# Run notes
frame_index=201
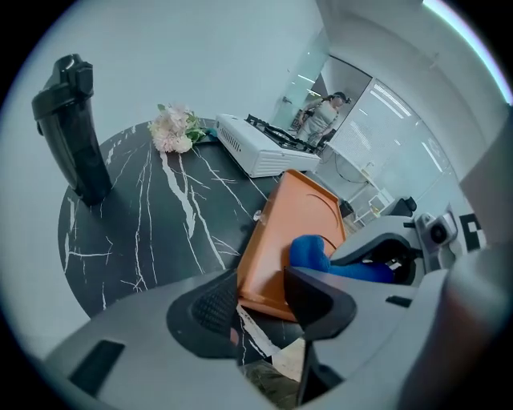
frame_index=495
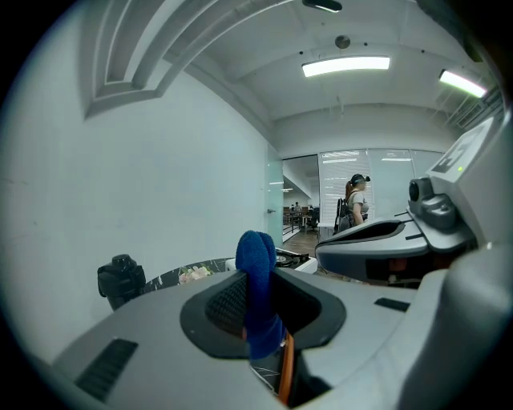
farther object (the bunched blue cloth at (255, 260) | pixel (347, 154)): pixel (347, 154)
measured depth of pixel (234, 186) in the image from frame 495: 153.1 cm
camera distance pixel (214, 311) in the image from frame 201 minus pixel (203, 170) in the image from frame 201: -19.9 cm
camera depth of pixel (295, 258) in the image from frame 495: 50.6 cm
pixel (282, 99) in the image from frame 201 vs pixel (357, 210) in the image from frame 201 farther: pixel (357, 210) in the image from frame 201
